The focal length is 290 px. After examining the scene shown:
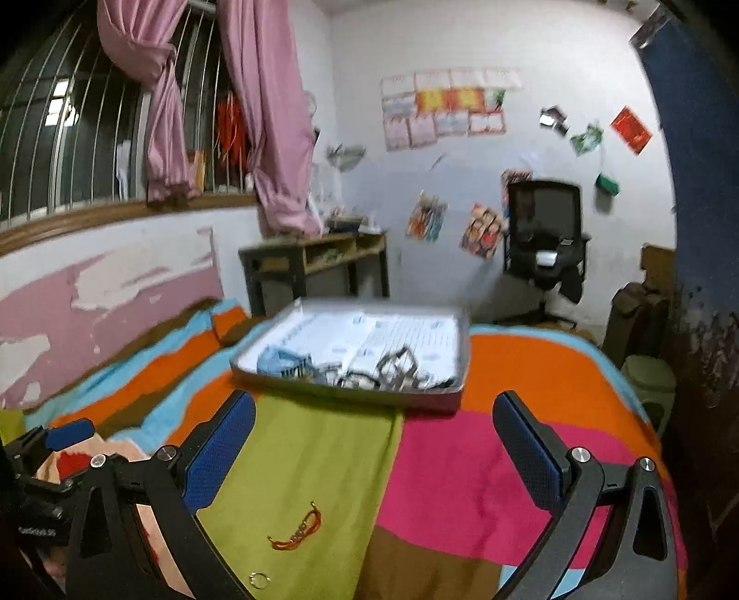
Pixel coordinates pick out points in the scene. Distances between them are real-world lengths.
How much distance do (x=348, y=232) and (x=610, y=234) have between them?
1952 mm

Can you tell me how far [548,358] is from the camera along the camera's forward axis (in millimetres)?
374

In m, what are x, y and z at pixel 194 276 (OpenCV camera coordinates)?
(-0.790, -0.152, 1.081)

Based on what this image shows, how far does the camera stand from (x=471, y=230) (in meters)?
1.987

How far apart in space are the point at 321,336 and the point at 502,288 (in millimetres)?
1886

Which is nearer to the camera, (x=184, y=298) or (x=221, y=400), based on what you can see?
(x=221, y=400)

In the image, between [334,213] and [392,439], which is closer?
[392,439]

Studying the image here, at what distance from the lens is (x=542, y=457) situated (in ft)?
0.214

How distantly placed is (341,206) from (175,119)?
5.410ft

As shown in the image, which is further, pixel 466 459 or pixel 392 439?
pixel 392 439

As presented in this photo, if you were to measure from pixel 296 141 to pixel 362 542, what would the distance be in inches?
73.29

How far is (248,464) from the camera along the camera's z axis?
280 millimetres

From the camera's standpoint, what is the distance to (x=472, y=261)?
205.6 cm

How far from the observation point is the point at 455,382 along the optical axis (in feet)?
1.041

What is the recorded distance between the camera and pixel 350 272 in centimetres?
242.9

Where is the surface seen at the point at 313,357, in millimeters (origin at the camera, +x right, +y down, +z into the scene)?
(-92, 73, 432)

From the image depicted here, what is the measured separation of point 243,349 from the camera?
43.6 centimetres
